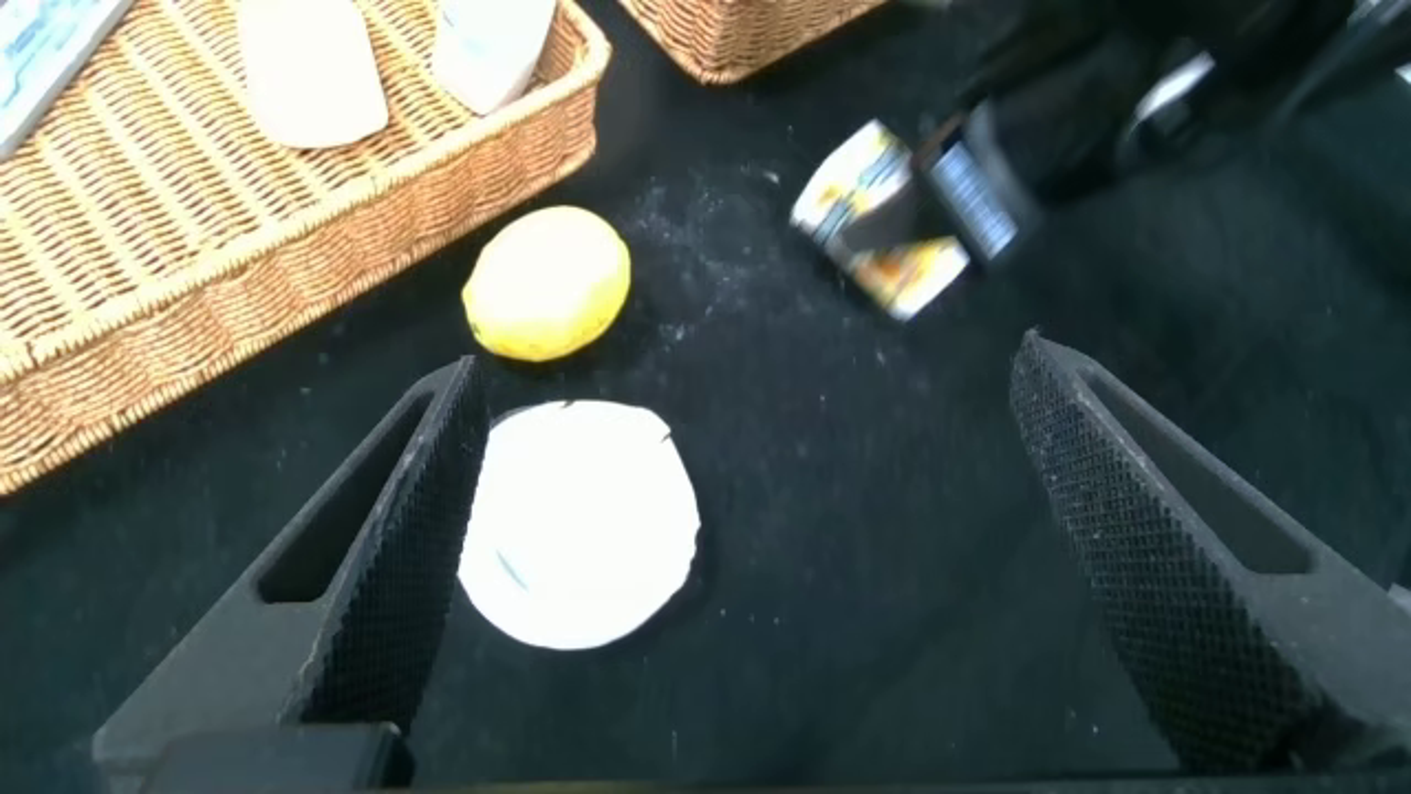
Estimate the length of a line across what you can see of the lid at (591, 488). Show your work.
Physical size ≈ 10.6 cm
Edges: (559, 649), (609, 402)
Size in pixels = √((609 − 559)² + (649 − 402)²) = 252 px
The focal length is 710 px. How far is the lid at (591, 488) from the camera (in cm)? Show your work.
Distance = focal length × physical size / size in pixels = 710 × 10.6 / 252 = 29.9 cm
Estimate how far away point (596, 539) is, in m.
0.301
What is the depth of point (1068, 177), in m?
0.252
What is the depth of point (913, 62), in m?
0.490
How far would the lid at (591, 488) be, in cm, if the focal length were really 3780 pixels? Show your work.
Distance = focal length × physical size / size in pixels = 3780 × 10.6 / 252 = 159.0 cm
